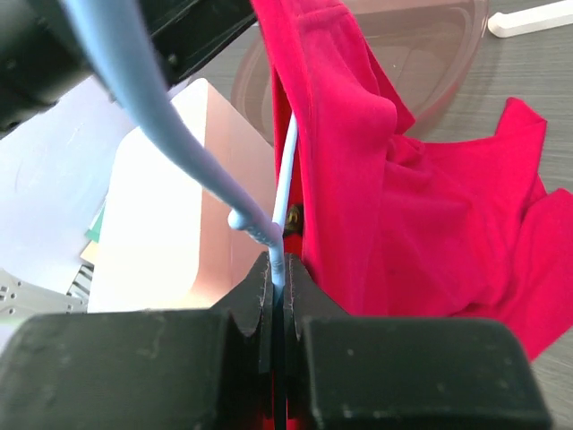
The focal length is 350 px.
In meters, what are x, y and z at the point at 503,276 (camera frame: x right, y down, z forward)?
(0.257, 0.074, 0.414)

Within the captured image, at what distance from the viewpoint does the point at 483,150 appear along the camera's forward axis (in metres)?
0.487

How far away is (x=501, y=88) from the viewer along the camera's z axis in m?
0.533

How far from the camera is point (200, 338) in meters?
0.033

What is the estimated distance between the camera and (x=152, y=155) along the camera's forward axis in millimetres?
480

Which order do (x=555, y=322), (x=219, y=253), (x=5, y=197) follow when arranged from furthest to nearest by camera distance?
(x=5, y=197), (x=555, y=322), (x=219, y=253)

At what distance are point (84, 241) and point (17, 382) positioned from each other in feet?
3.209

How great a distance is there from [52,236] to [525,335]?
0.927 m

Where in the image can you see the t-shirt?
(430, 206)

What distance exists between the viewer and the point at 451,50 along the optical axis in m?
0.569

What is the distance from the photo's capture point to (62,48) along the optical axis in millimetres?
144

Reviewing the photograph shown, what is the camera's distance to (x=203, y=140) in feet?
1.242

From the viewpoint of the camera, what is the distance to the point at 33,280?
801 millimetres

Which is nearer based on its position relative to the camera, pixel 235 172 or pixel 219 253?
pixel 219 253

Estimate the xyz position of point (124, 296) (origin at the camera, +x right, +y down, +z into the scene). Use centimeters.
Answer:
(-18.9, 9.4, 40.4)

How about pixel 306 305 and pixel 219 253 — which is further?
pixel 219 253

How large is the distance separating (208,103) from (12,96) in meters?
0.265

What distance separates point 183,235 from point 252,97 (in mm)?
401

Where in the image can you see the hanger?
(152, 98)
